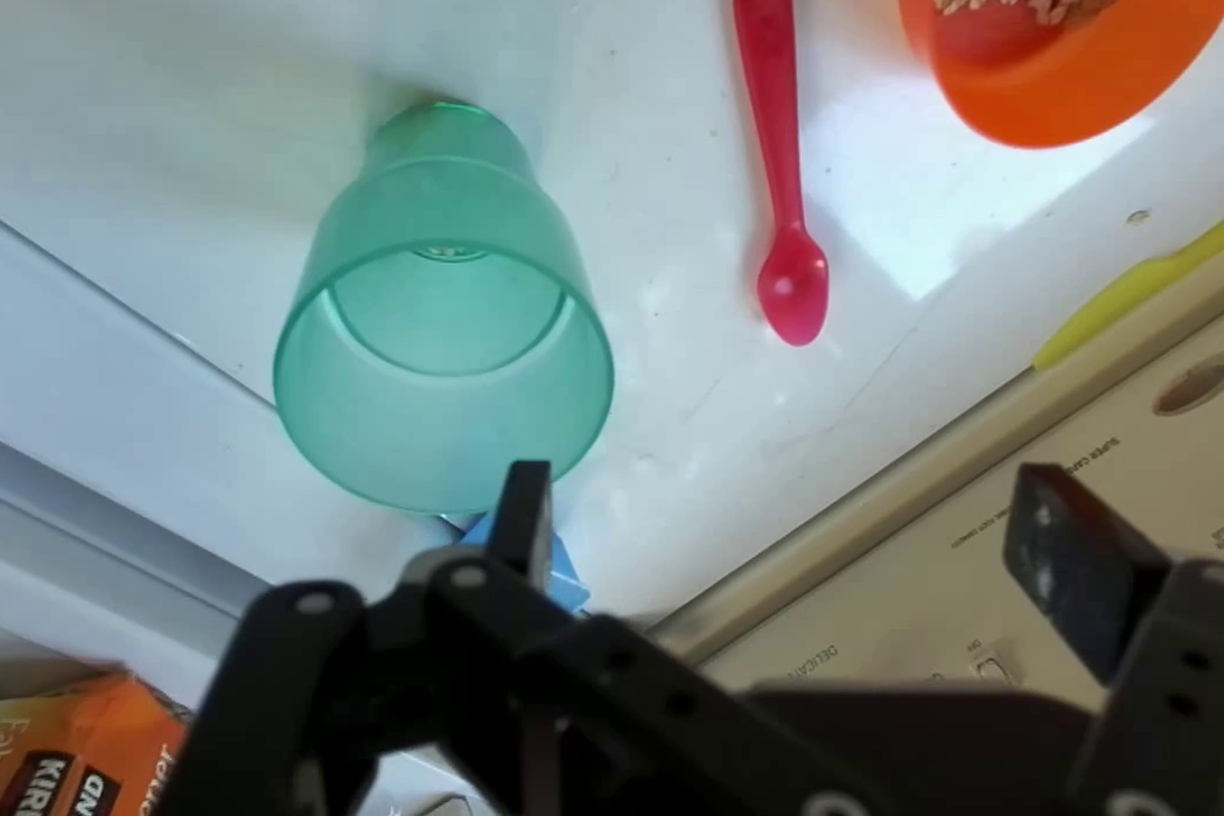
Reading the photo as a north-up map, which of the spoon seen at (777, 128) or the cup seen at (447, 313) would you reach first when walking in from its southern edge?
the cup
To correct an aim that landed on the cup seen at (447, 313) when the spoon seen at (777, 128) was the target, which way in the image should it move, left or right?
right
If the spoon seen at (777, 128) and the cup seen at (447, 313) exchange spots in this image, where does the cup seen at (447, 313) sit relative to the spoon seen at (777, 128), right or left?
right
